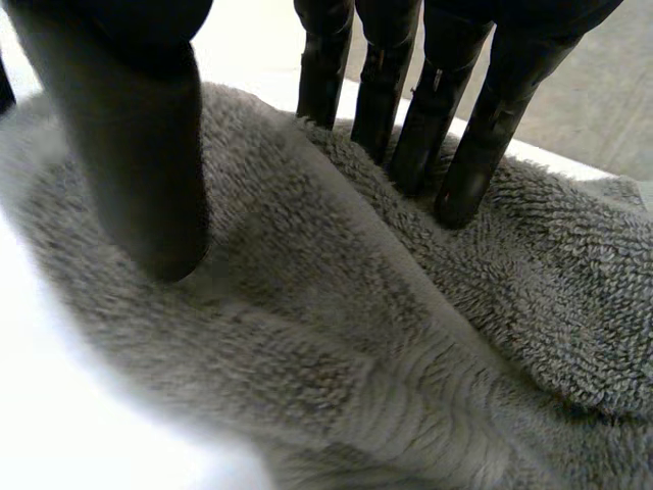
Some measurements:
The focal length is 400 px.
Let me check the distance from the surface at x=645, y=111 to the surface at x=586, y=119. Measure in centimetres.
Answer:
The Euclidean distance from the surface at x=645, y=111 to the surface at x=586, y=119 measures 6.4cm.
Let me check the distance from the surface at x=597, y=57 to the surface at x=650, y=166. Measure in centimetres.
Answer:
The Euclidean distance from the surface at x=597, y=57 to the surface at x=650, y=166 measures 15.8cm.
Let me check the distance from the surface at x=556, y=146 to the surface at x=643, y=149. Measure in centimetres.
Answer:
The Euclidean distance from the surface at x=556, y=146 to the surface at x=643, y=149 measures 10.2cm.
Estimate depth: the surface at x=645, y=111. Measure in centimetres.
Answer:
The range from the camera to the surface at x=645, y=111 is 50.2cm.
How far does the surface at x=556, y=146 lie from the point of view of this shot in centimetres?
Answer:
Along the camera's viewing axis, the surface at x=556, y=146 is 58.2cm out.
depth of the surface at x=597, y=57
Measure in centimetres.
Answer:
The picture puts the surface at x=597, y=57 at a depth of 52.4cm.
